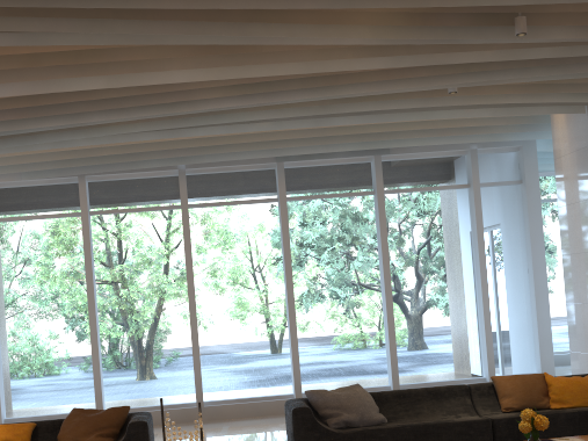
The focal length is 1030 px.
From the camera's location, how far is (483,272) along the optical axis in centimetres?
1458

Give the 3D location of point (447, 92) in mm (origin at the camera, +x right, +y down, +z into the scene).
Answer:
(1606, -1340, 10958)

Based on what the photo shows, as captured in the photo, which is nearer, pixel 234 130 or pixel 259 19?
pixel 259 19

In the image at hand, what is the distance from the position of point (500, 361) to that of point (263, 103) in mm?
6438

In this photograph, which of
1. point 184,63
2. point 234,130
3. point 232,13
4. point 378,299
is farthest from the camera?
point 378,299

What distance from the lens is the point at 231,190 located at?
14.6 metres

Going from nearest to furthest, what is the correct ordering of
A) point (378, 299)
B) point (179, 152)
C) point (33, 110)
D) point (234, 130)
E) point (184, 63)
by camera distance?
point (184, 63) < point (33, 110) < point (234, 130) < point (179, 152) < point (378, 299)

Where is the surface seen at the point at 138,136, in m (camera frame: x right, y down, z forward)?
(-1.75, -0.94, 11.64)

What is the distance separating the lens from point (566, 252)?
13.3 metres

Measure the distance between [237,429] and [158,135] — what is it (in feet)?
12.7

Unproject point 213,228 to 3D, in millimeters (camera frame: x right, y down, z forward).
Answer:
(-1130, 109, 14503)

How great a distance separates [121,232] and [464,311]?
501cm

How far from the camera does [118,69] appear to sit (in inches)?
342

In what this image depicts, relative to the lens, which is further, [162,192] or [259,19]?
[162,192]

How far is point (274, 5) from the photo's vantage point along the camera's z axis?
684 centimetres

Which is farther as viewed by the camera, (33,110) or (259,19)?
(33,110)

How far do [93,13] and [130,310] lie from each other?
7.83 meters

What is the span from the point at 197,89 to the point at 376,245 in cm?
539

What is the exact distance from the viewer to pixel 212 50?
28.4ft

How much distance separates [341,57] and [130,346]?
6832mm

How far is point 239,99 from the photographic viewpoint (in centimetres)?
1005

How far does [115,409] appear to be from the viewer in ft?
32.6

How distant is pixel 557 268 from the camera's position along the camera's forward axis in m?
18.9
